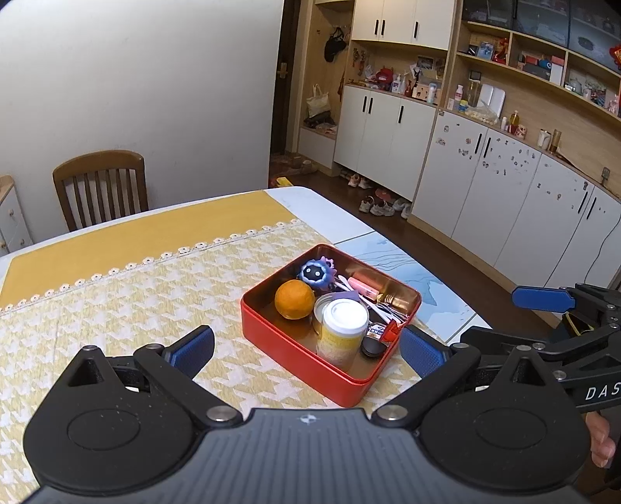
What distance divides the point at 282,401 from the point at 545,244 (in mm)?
1898

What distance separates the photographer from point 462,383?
0.072 meters

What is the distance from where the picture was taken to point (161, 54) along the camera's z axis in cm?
85.2

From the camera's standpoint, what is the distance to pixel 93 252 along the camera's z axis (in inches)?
18.18

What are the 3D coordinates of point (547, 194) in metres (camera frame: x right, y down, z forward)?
(1.472, -0.393, 1.294)

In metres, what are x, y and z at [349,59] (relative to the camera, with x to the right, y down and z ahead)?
(0.385, -1.836, 2.198)

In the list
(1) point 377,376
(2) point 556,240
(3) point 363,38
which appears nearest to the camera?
(1) point 377,376

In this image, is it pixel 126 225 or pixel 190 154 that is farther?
pixel 190 154

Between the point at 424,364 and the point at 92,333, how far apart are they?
16.76 inches

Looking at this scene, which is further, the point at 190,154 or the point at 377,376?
the point at 190,154

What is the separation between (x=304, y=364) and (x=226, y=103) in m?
1.245

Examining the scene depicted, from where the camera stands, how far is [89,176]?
0.926 metres

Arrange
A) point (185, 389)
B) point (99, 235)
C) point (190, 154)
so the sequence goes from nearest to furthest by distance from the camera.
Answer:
point (185, 389), point (99, 235), point (190, 154)

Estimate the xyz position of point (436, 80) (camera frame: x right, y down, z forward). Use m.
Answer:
(1.038, -1.439, 1.861)

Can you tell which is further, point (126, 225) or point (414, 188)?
point (414, 188)

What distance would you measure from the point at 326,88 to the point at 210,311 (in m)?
3.173

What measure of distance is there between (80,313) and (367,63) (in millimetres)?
2903

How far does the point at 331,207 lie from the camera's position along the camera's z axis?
707 mm

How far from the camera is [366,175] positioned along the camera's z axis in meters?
2.520

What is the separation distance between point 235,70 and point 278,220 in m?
0.932

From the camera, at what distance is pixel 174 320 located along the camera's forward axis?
14.86 inches

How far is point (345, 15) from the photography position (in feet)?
7.515

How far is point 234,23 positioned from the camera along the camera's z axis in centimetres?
93.4
